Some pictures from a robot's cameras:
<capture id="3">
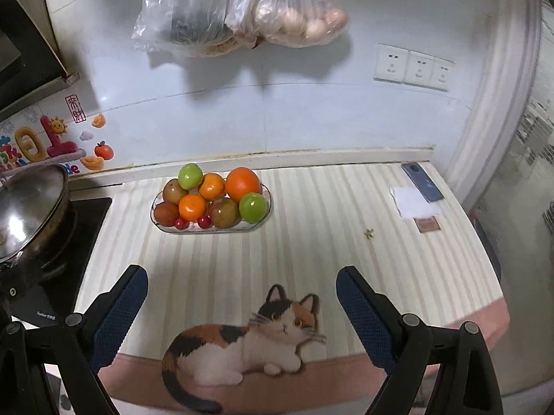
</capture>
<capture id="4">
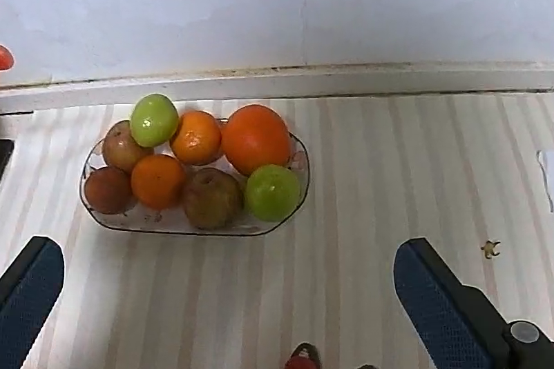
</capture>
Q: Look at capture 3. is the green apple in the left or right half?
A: left
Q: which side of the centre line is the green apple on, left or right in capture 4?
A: left
